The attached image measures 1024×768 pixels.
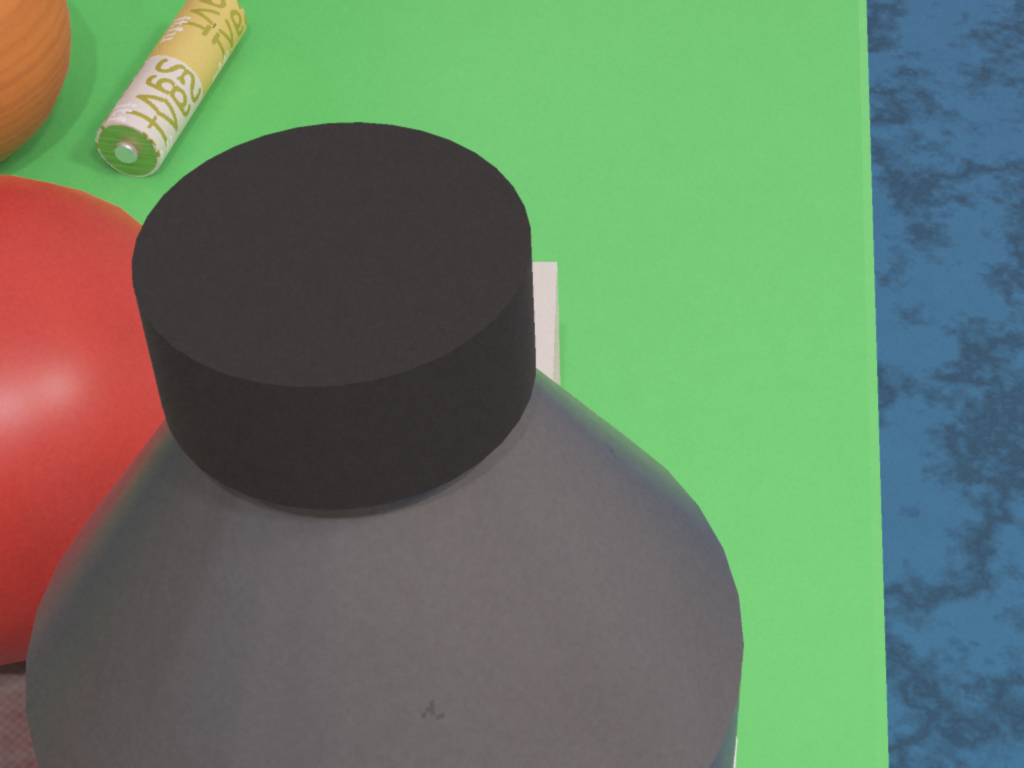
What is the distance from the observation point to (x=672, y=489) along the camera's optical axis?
0.589 ft

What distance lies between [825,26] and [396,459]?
0.309m

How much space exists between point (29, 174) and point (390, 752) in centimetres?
27.6

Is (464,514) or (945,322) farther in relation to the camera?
(945,322)

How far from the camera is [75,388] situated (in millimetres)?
266

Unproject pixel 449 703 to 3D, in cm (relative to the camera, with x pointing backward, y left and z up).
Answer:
(-15.0, 0.5, -2.5)

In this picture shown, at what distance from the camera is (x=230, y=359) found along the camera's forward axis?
0.442 feet

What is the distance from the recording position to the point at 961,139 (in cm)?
163.9

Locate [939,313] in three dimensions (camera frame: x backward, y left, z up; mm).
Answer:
(-1488, -333, 55)

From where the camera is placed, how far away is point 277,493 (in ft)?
0.464

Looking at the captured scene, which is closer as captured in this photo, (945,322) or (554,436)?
(554,436)

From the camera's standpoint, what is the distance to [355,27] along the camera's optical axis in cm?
43.3

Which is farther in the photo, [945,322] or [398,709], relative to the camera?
[945,322]

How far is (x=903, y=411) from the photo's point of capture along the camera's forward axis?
1416 millimetres

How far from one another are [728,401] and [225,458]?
0.213 metres

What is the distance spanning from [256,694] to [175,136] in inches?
10.36

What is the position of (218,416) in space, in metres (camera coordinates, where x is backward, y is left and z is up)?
(-0.138, 0.021, -0.002)

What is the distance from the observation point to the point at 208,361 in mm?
135

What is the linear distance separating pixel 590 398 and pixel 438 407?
211 mm

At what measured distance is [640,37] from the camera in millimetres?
426
